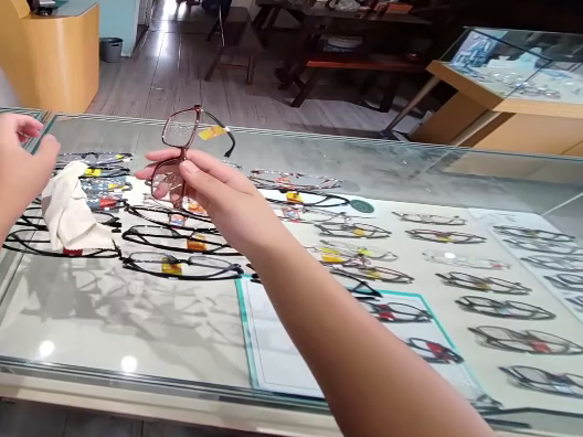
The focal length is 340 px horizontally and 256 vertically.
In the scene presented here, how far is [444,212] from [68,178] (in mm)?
915

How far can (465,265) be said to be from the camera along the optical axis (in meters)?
0.970

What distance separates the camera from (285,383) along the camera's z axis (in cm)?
60.6

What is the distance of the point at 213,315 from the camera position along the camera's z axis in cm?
63.1

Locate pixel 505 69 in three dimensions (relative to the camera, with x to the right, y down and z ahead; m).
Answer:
(1.091, -1.094, 2.400)

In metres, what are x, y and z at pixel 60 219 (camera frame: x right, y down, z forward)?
(-0.252, 0.016, 0.355)

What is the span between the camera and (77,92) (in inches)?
66.05

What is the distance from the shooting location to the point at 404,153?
1246mm

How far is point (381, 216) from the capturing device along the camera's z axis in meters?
0.977

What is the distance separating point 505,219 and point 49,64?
1919mm

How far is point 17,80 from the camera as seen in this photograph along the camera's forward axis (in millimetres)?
1326

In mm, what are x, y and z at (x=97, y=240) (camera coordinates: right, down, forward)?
(-214, 47, 382)

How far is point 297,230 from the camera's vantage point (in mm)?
855

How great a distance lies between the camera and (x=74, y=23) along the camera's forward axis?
1.314 m
